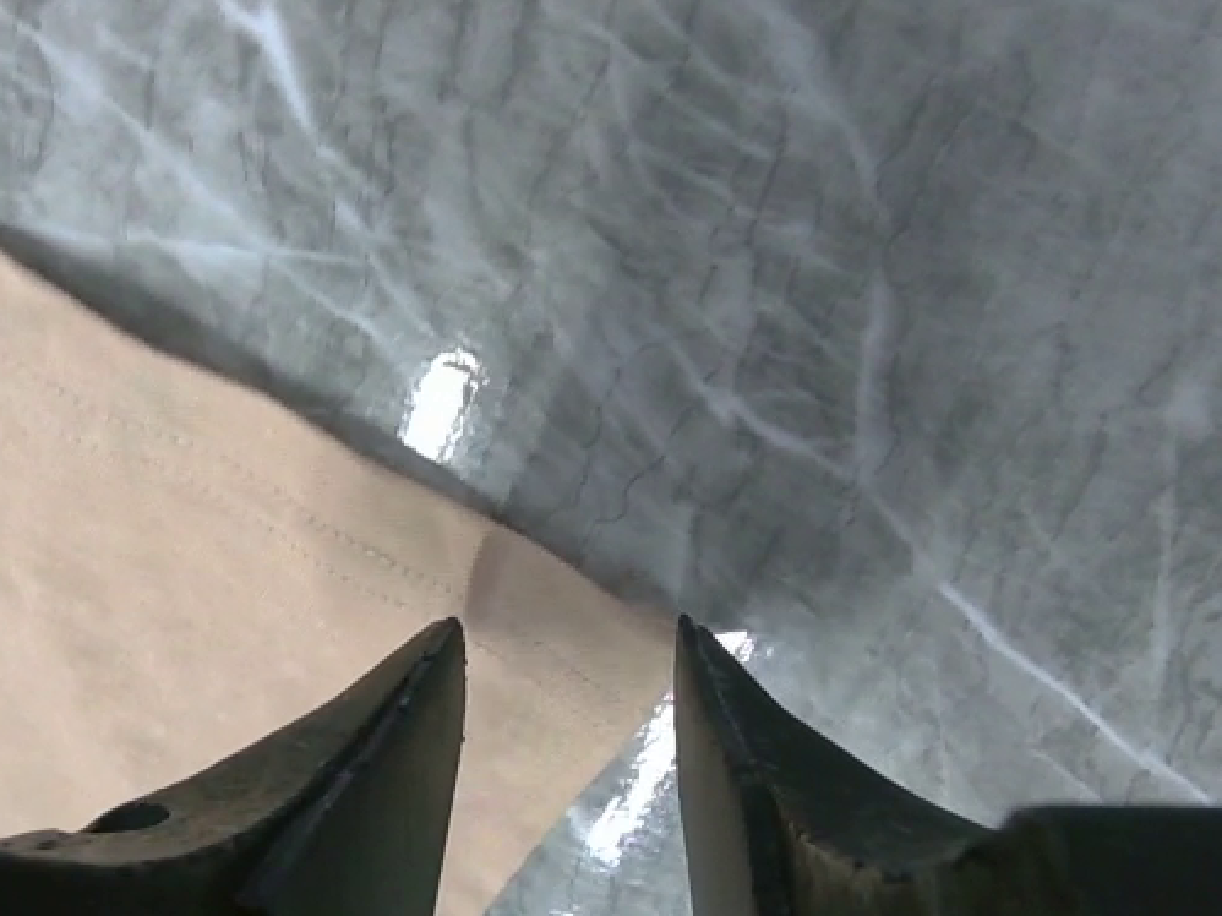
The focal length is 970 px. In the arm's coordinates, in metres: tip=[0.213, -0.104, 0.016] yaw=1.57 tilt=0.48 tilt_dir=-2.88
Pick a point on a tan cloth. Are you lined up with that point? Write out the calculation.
Tan cloth: at (86, 569)
Going straight down, the gripper lands at: (576, 617)
Offset right in the picture ≈ -0.085 m
Offset up in the picture ≈ 0.005 m
Picture right, in the arm's axes = (cos(yaw), sin(yaw)) = (cos(1.57), sin(1.57)) = (0.001, 1.000)
Picture up, in the arm's axes = (-sin(yaw), cos(yaw)) = (-1.000, 0.001)
Move = offset right * picture right + offset up * picture up = -0.085 * (0.001, 1.000) + 0.005 * (-1.000, 0.001) = (-0.005, -0.085) m
Target = tip + move = (0.213, -0.104) + (-0.005, -0.085) = (0.208, -0.189) m
Length of the move = sqrt((-0.005)^2 + (-0.085)^2) = 0.085 m
Lined up (within 0.02 m)? 0.085 >= 0.02, so no
